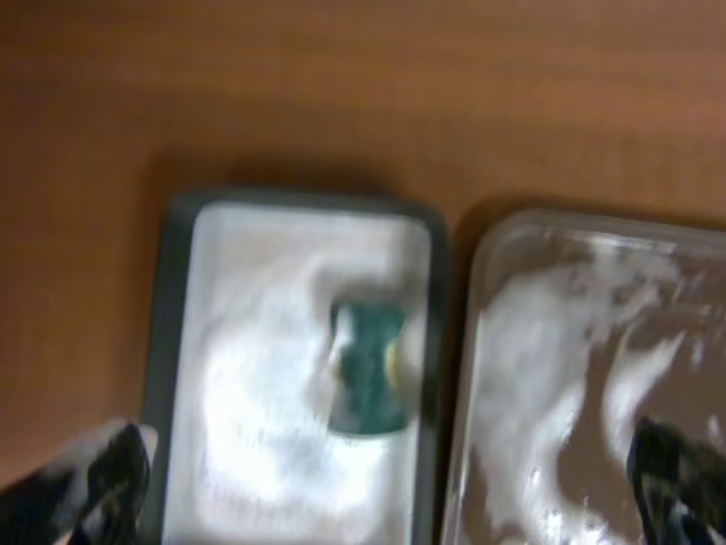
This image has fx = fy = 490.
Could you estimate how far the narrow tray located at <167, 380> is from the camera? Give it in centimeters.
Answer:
34.6 cm
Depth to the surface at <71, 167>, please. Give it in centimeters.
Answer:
36.7 cm
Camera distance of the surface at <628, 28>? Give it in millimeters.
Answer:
362 mm
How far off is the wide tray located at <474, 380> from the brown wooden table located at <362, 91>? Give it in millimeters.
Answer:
227 mm
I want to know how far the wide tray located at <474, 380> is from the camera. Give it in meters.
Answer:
0.347 m
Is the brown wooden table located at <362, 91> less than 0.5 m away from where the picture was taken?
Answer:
yep
